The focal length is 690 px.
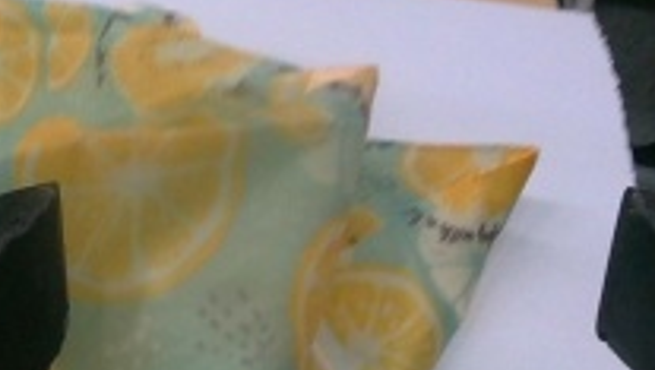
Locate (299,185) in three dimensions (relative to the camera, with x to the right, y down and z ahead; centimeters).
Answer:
(-0.8, 0.0, 17.3)

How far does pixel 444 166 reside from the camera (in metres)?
0.24

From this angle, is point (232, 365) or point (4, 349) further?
point (232, 365)

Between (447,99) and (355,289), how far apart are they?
0.454ft

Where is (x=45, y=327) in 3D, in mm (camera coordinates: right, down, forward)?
(-37, 19, 87)

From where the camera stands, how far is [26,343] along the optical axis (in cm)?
8.1

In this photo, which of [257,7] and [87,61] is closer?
[87,61]

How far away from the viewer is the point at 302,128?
171 millimetres

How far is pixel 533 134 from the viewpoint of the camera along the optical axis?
1.003 feet

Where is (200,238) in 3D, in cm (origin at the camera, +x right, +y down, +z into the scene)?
(-3.2, 1.3, 16.8)

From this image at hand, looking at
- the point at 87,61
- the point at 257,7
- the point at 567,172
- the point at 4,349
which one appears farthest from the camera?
the point at 257,7

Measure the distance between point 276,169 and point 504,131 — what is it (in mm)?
162

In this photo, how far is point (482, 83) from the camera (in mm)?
330

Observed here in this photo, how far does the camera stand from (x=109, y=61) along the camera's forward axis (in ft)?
0.70

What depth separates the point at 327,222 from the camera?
6.92 inches

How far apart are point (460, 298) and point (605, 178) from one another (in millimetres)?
110

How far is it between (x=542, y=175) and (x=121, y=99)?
169 mm

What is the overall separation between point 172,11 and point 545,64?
7.44 inches

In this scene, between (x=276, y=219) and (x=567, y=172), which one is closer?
(x=276, y=219)

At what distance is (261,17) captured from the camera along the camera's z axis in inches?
13.92

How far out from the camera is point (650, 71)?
1538mm

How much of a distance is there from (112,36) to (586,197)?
0.617 ft

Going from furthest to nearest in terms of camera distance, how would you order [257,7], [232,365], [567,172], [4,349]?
[257,7] → [567,172] → [232,365] → [4,349]
